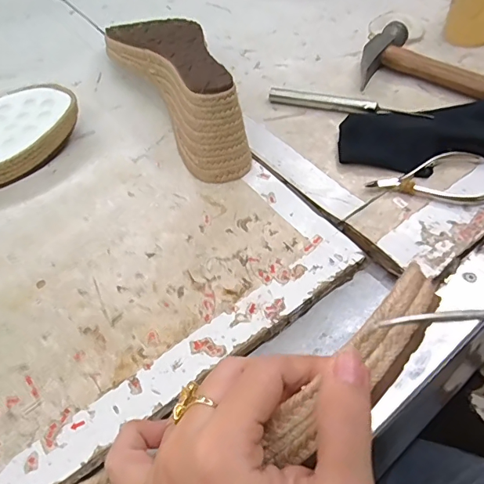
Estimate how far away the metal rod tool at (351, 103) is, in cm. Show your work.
Edge pixels: (269, 94), (433, 118)
Physical size across the view ~ 15.6 cm
Size in pixels = sqrt((433 - 269)**2 + (118 - 94)**2) = 166 px
Focal length ~ 440 px
Distance from the camera = focal length * physical size / size in pixels = 440 * 15.6 / 166 = 41.3 cm
